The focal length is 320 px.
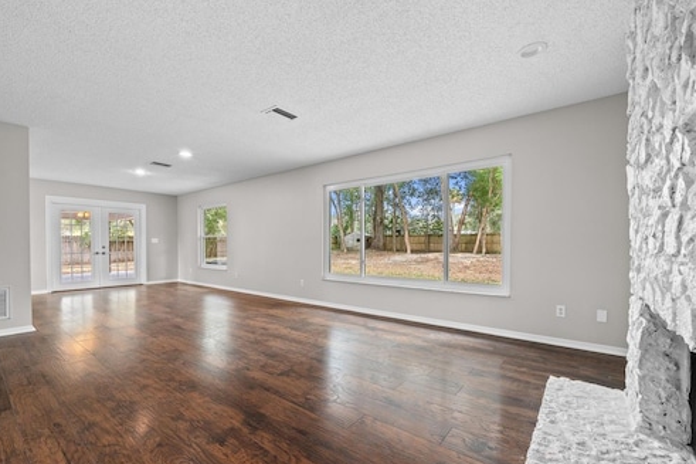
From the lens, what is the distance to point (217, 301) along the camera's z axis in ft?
18.5

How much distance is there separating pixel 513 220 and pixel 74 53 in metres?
4.21

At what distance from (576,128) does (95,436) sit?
14.7 feet

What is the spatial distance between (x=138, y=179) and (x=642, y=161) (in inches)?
295

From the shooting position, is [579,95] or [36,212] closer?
[579,95]

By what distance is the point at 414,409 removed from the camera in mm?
2004

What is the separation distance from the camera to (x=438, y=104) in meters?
3.33

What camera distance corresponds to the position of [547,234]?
11.6 feet

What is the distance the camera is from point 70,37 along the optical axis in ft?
6.91

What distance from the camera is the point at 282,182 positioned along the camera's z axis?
6046 mm

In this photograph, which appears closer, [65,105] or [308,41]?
[308,41]

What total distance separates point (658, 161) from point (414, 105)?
7.50 ft

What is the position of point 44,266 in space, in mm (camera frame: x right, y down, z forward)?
(-6373, 724, 6276)

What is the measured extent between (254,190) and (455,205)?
13.2 ft

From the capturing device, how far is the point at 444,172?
4279mm

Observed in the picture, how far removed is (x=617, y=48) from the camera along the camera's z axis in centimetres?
252

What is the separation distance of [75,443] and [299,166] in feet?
15.8

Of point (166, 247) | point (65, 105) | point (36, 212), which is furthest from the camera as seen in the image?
point (166, 247)

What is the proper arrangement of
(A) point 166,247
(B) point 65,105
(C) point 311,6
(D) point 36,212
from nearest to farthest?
1. (C) point 311,6
2. (B) point 65,105
3. (D) point 36,212
4. (A) point 166,247

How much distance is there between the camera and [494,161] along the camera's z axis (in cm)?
389

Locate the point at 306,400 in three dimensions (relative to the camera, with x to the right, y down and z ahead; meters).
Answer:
(-0.28, 1.12, 2.05)

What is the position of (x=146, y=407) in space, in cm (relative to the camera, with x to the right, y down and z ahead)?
(-126, 110, 186)

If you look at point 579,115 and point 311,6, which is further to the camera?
point 579,115
